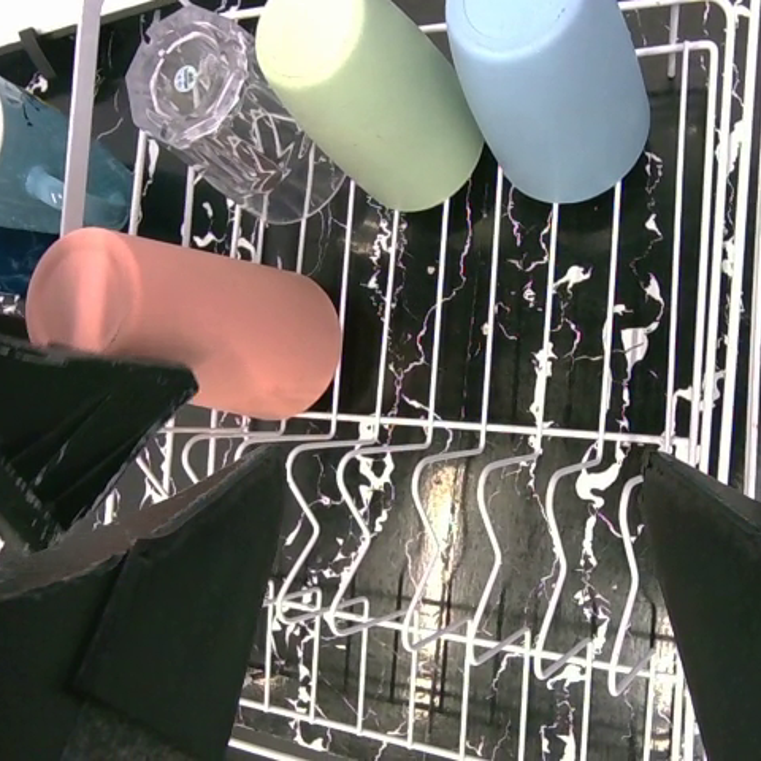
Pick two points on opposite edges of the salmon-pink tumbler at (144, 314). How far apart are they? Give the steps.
Physical size ≈ 14.7 cm
Edges: (28, 288), (339, 360)
Size in the image = √((339 - 28)² + (360 - 288)²) = 319 px
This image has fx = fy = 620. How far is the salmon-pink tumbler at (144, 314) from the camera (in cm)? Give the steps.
Depth = focal length × physical size / size in the image = 620 × 14.7 / 319 = 28.6 cm
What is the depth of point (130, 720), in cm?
8.3
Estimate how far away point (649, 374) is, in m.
0.32
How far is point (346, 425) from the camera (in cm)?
36.9
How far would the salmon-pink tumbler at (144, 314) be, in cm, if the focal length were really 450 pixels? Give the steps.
Depth = focal length × physical size / size in the image = 450 × 14.7 / 319 = 20.7 cm
